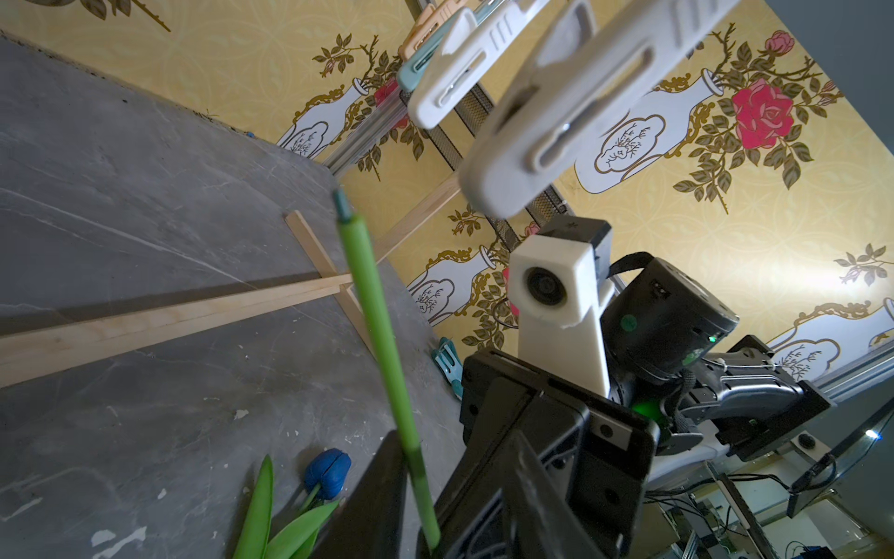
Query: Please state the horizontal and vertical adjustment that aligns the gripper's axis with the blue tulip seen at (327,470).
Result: 11.0 centimetres to the left and 19.1 centimetres down.
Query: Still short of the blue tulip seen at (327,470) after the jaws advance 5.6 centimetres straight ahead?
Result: Yes.
